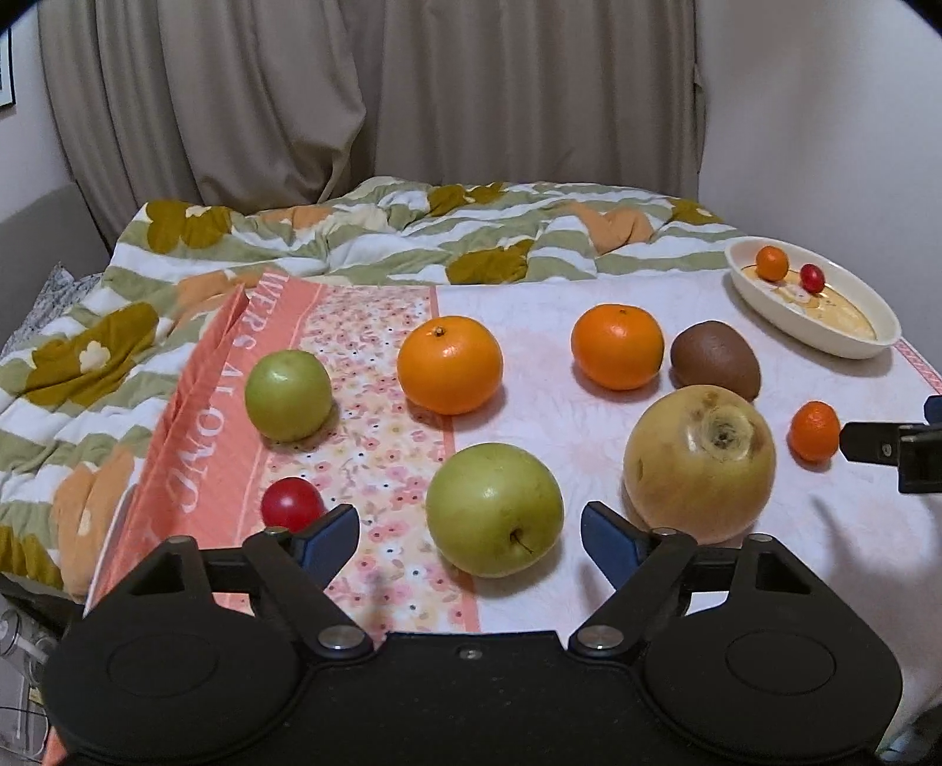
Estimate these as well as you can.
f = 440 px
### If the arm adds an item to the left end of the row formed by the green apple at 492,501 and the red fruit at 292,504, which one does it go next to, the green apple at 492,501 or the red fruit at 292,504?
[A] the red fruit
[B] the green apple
[A] the red fruit

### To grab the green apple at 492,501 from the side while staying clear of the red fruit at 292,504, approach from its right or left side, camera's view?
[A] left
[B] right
[B] right

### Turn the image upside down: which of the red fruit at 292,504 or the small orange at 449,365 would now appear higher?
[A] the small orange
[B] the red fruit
[B] the red fruit

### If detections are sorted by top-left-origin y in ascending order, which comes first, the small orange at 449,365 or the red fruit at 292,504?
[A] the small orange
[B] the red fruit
[A] the small orange

